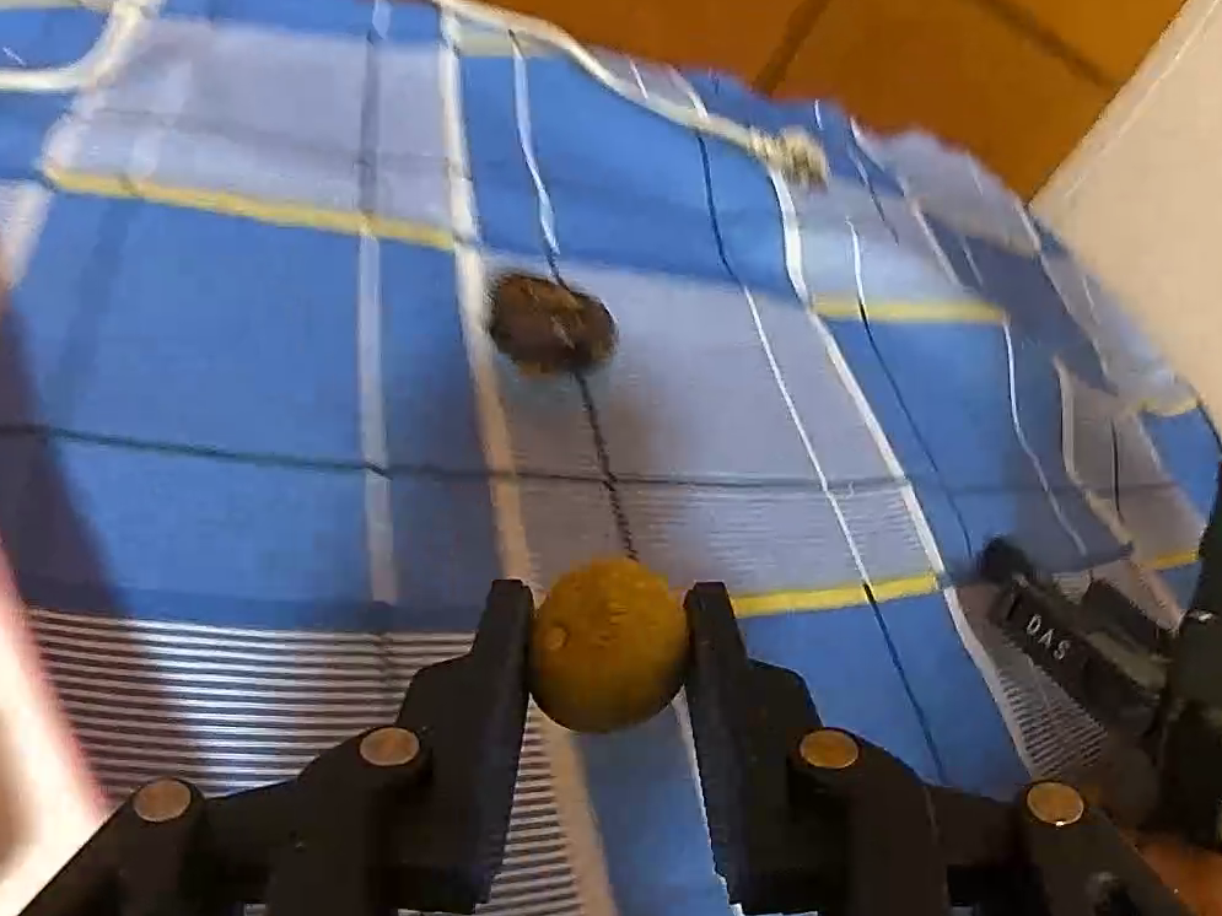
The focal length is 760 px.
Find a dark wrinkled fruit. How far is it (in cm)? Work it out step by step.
Location: (552, 323)
Edges: (488, 313), (616, 344)
Size in the image = √((616 − 488)² + (344 − 313)²) = 132 px
Real size ≈ 4.5 cm
Depth = focal length × real size / size in the image = 760 × 4.5 / 132 = 25.9 cm
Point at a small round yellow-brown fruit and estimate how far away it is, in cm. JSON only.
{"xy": [607, 645], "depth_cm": 10.3}
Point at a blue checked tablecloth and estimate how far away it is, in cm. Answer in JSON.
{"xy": [242, 335], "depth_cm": 21.9}
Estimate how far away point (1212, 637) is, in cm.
16.8
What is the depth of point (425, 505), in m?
0.21
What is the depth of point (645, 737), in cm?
19.0
